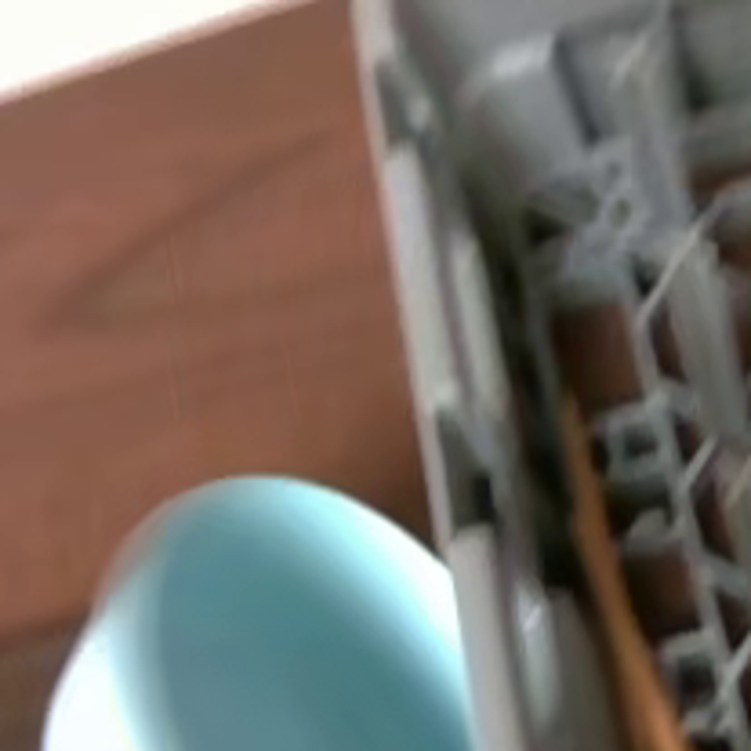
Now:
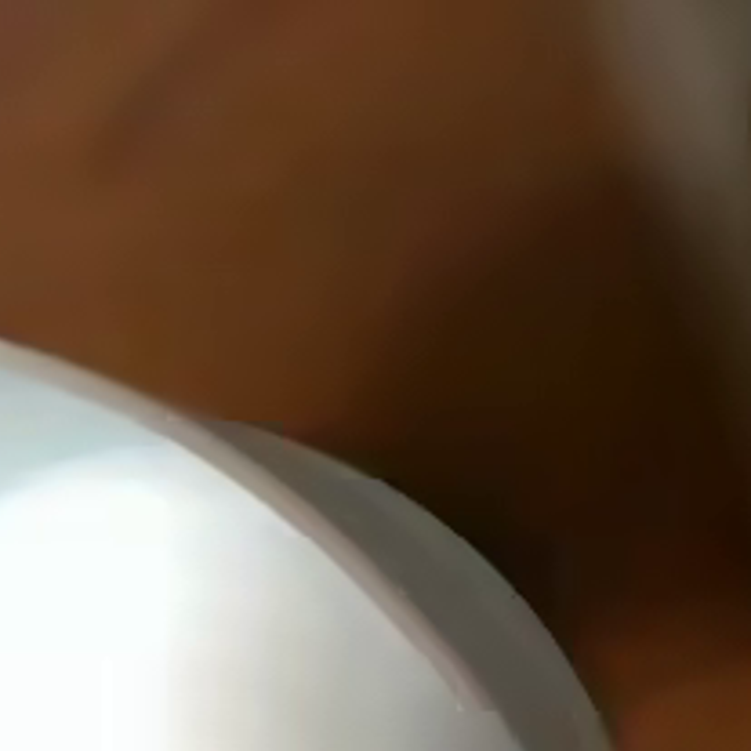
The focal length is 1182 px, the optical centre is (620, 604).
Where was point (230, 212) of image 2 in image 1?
[159, 357]
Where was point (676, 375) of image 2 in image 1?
hidden
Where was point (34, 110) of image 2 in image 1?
[21, 244]
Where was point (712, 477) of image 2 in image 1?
hidden
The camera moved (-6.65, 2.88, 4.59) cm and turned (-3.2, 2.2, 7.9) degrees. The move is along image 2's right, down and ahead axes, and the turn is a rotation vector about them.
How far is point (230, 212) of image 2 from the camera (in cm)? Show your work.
Match in image 1: (159, 357)
Lens distortion: small
With the camera's turn undone = (159, 357) rotated by (3.2, -2.2, -7.9) degrees = (65, 354)
Parallax in x = 65 − 230 = -165 px
Pixels from centre = 65 − 620 = -555 px
Depth = (focal length × move right − pixels from centre × move ahead) ÷ parallax = (1182 × (-6.65) − (-555) × 4.59) ÷ (-165) = (-7860.3 − (-2547.45)) ÷ (-165) = -5312.85 ÷ (-165) = 32.2 cm
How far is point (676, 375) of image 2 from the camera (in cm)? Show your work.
Match in image 1: hidden, so can't triangulate
Depth ≈ 28.2 cm
